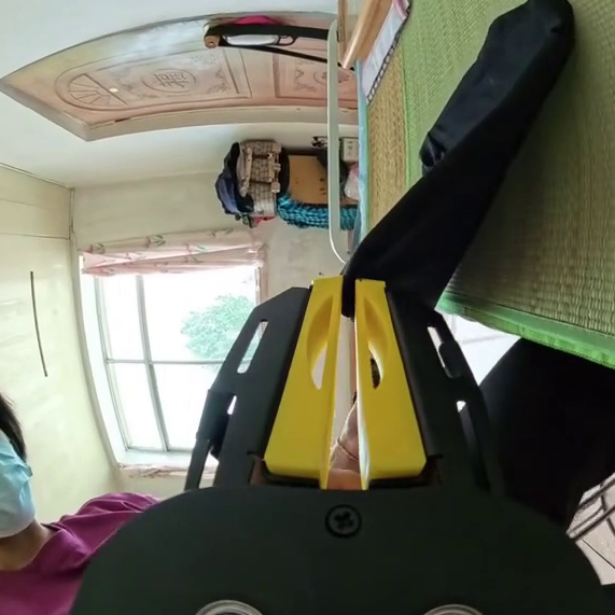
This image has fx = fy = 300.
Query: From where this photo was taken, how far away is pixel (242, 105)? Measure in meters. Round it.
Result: Somewhere near 1.91 meters.
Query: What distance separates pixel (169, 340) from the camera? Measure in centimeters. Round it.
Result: 380 centimeters or so.
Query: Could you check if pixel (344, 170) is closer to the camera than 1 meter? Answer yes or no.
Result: No
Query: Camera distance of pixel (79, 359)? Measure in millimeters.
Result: 3545 millimeters from the camera.
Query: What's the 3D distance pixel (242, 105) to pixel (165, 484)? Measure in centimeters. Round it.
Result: 487 centimeters
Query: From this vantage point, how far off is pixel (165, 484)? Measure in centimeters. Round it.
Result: Maybe 391 centimeters.
